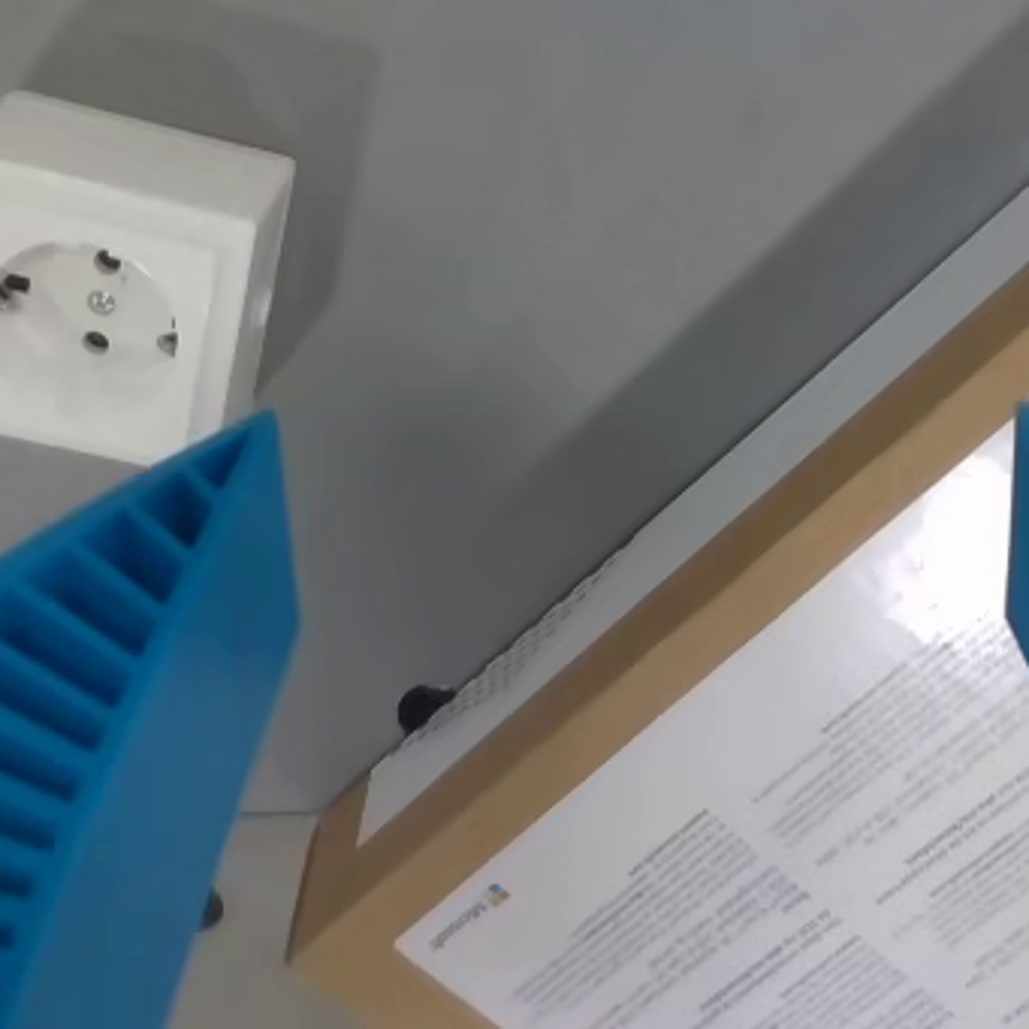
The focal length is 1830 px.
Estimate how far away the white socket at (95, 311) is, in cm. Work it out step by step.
True size ≈ 7.3 cm
Edges: (67, 448), (135, 120)
Size in pixels = √((135 − 67)² + (448 − 120)²) = 335 px
Depth = focal length × true size / size in pixels = 1830 × 7.3 / 335 = 39.9 cm
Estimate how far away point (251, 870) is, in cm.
49.7
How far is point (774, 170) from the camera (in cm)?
41.5
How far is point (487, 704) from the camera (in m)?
0.449
